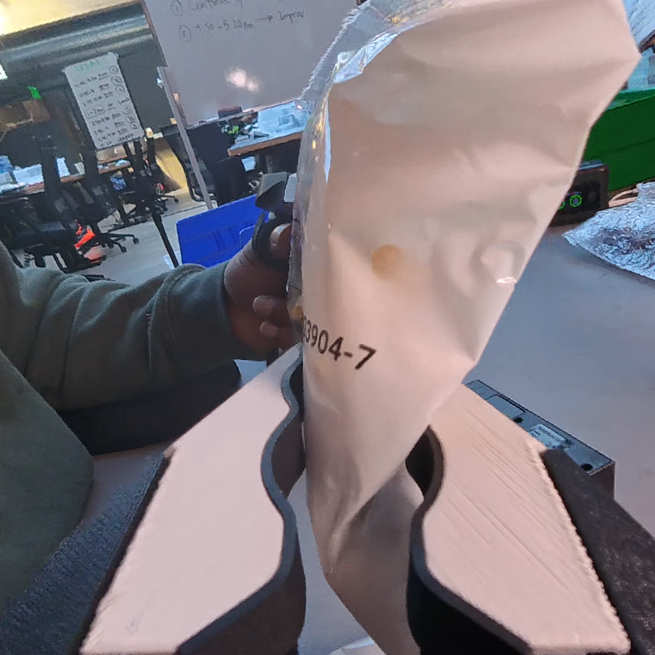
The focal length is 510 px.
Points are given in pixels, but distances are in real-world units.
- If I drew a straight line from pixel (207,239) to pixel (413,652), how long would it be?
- about 0.641 m
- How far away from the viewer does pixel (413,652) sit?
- about 0.105 m
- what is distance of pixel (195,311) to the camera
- about 0.389 m
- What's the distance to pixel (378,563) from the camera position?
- about 0.105 m
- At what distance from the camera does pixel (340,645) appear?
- about 0.191 m
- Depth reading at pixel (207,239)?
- about 0.697 m
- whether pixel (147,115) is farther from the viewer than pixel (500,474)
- yes
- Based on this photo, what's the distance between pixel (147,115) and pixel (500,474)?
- about 5.520 m
